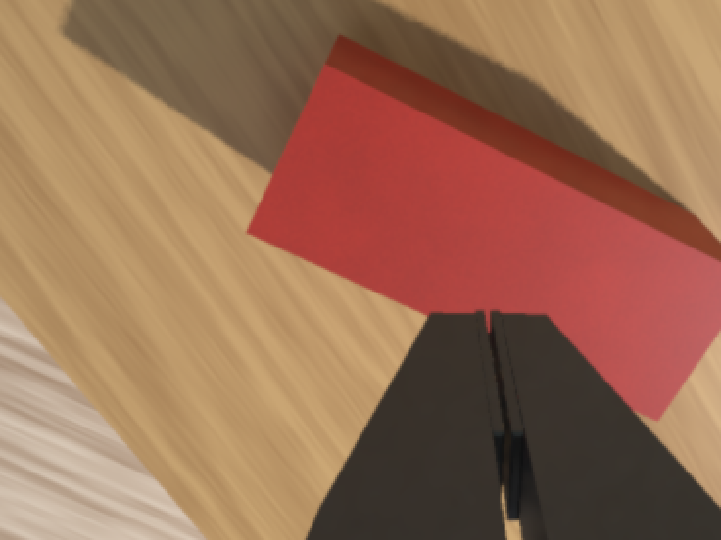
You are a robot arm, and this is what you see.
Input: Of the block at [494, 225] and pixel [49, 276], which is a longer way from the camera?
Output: Pixel [49, 276]
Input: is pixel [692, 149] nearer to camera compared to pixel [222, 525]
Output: Yep
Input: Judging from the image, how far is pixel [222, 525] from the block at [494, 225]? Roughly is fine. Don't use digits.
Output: Thirteen centimetres
